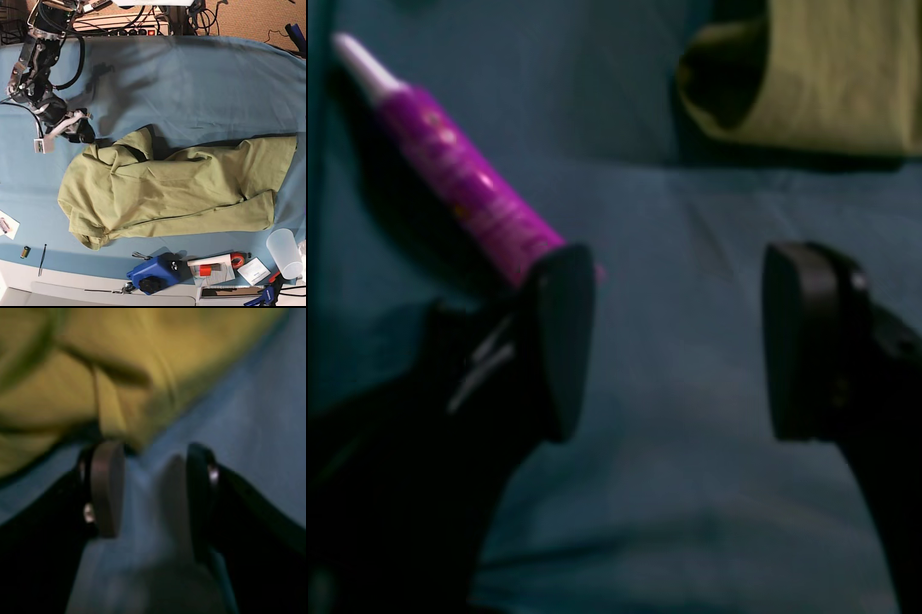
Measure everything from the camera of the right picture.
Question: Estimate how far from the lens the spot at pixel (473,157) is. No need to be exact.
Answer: 0.13 meters

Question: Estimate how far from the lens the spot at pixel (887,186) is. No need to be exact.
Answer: 0.19 meters

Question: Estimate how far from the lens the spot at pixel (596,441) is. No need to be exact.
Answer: 0.15 meters

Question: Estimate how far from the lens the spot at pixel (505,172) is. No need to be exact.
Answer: 0.15 meters

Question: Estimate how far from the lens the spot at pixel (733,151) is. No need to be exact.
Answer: 0.17 meters

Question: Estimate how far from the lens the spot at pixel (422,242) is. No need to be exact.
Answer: 0.14 meters

